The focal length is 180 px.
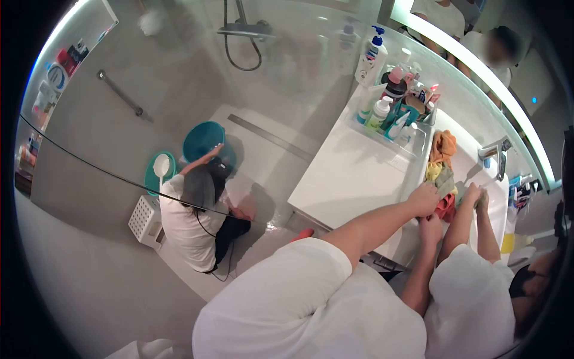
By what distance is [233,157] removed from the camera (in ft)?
4.816

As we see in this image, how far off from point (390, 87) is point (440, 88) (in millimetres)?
238

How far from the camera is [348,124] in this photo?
59.6cm

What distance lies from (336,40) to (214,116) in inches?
57.83

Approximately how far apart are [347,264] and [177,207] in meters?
0.777

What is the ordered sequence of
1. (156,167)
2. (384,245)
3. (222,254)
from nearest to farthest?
1. (384,245)
2. (222,254)
3. (156,167)

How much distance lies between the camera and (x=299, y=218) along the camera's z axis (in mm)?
1260

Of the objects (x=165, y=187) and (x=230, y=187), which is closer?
(x=165, y=187)

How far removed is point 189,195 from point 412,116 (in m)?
0.786

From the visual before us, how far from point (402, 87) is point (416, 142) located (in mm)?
203

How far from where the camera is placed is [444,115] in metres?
0.494

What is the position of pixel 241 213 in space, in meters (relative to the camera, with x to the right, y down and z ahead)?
(-0.301, 0.226, 0.955)

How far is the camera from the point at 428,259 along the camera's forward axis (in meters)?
0.327

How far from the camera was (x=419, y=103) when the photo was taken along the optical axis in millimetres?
508

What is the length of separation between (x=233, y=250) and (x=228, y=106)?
1.313 m

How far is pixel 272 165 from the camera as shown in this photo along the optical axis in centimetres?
143.5

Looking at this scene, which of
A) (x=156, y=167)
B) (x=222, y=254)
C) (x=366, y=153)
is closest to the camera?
(x=366, y=153)

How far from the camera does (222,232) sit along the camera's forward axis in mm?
913

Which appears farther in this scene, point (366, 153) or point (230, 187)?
point (230, 187)

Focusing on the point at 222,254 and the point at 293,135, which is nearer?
the point at 222,254

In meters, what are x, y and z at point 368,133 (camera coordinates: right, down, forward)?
(0.233, -0.126, 0.549)

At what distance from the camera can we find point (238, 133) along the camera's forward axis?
1.554 meters

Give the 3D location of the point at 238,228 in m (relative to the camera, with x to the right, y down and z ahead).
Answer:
(-0.357, 0.341, 1.052)
